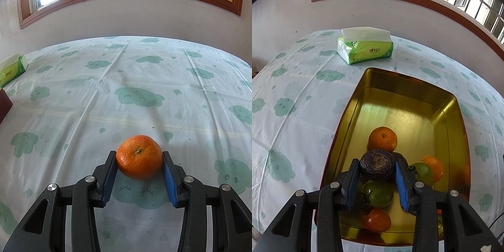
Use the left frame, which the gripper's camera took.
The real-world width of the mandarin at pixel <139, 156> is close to 1.5 inches.
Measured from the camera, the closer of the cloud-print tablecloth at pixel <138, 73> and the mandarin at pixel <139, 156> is the mandarin.
